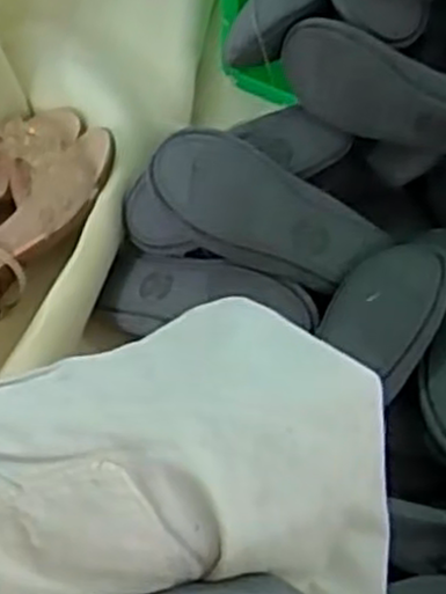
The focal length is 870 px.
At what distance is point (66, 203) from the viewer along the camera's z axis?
85.0 centimetres

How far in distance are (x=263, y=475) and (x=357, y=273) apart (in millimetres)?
425

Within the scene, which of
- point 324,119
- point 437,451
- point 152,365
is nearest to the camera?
point 152,365

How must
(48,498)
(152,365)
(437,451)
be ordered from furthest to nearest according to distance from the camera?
(437,451) > (152,365) > (48,498)

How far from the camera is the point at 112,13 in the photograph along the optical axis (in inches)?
44.12

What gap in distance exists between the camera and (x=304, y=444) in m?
0.386

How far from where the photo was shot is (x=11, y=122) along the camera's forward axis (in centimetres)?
92.9

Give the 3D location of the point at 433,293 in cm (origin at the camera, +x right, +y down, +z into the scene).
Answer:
(17.4, -0.3, 72.9)

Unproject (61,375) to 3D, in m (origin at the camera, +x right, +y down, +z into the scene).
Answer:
(-0.076, 0.037, 0.414)

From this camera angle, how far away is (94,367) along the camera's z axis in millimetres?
420

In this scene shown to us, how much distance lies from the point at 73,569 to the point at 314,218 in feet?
1.597

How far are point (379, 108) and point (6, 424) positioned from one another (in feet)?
1.710

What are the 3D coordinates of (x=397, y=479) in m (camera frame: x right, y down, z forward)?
(0.153, 0.160, 0.781)

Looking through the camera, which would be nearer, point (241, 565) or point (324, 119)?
point (241, 565)

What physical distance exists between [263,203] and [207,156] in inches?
2.61

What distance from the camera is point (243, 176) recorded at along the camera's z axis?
78.7cm

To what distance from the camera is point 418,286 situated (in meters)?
0.736

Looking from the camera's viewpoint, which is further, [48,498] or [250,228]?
[250,228]

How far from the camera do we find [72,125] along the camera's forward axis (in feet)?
3.006

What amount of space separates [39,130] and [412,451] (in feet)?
1.639

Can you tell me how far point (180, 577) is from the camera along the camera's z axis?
378 millimetres

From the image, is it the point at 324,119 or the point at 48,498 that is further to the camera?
the point at 324,119

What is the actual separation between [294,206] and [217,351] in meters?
0.396
